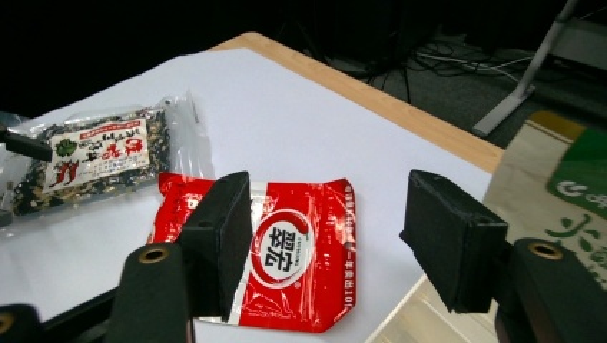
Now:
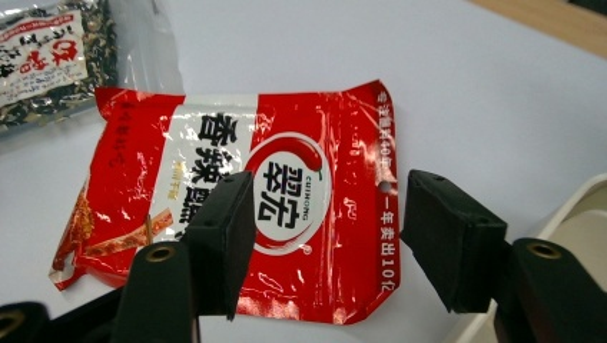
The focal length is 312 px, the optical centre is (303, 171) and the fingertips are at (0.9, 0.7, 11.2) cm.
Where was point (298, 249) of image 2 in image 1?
[291, 284]
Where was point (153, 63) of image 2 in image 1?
[195, 157]
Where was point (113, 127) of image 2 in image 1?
[171, 199]
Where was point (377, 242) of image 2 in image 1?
[342, 279]
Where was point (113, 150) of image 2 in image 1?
[171, 214]
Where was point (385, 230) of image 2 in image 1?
[347, 272]
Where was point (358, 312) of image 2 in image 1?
[328, 323]
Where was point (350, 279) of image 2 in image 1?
[323, 303]
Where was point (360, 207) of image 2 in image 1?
[331, 258]
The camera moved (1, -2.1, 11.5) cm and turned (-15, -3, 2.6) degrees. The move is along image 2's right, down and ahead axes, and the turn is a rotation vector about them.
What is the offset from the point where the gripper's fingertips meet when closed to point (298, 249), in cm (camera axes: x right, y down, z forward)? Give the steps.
Same point in image 1: (291, 284)
Lens distortion: small
Without the rotation = (291, 284) rotated by (15, 3, -2.6) degrees = (311, 198)
Disparity in y = 198 - 249 = -51 px
Pixels from centre = 198 - 171 = 27 px
Depth = (focal length × move down - pixels from centre × move ahead) / disparity = (312 × (-2.1) - 27 × 11.5) / (-51) = (-655.2 - 310.5) / (-51) = -965.7 / (-51) = 18.9 cm
Right of the camera = (x - centre x) × depth / focal length = (298 - 303) × 18.9 / 312 = -0.3 cm
Down from the camera = (y - centre y) × depth / focal length = (249 - 171) × 18.9 / 312 = 4.7 cm
From the fingertips = (right, down, depth) - fingertips = (-0.3, 4.7, 18.9) - (0.9, 0.7, 11.2) = (-1.2, 4.0, 7.7) cm
Between the fingers? no
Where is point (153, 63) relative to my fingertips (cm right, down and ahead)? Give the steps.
Same point in image 1: (195, 157)
Lens distortion: small
Without the rotation = (195, 157) rotated by (15, 3, -2.6) degrees = (206, 78)
Disparity in x = 206 - 153 = 53 px
Pixels from centre = 206 - 303 = -97 px
Depth = (focal length × move right - pixels from centre × move ahead) / disparity = (312 × 1 - (-97) × 11.5) / 53 = (312 - (-1115.5)) / 53 = 1427.5 / 53 = 26.9 cm
Right of the camera = (x - centre x) × depth / focal length = (153 - 303) × 26.9 / 312 = -12.9 cm
Down from the camera = (y - centre y) × depth / focal length = (63 - 171) × 26.9 / 312 = -9.3 cm
From the fingertips = (right, down, depth) - fingertips = (-12.9, -9.3, 26.9) - (0.9, 0.7, 11.2) = (-13.8, -10.0, 15.7) cm
Between the fingers? no
